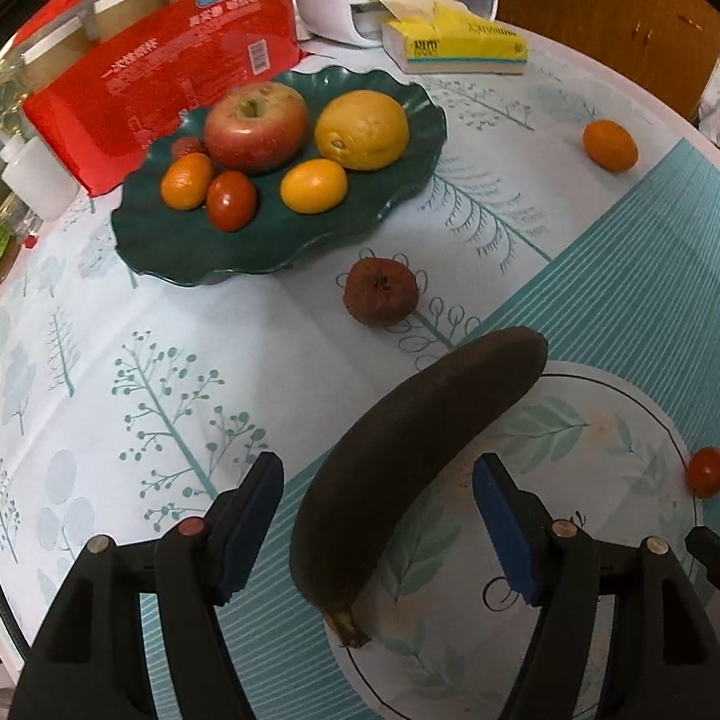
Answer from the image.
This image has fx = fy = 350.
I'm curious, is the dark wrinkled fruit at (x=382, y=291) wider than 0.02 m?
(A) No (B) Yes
B

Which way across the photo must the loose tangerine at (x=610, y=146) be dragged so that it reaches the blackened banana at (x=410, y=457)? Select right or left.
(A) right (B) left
B

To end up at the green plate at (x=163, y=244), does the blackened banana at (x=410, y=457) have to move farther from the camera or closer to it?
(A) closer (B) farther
B

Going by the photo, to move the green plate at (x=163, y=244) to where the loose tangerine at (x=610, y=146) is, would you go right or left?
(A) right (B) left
A

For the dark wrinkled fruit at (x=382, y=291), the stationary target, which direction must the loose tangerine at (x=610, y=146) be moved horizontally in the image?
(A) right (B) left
B

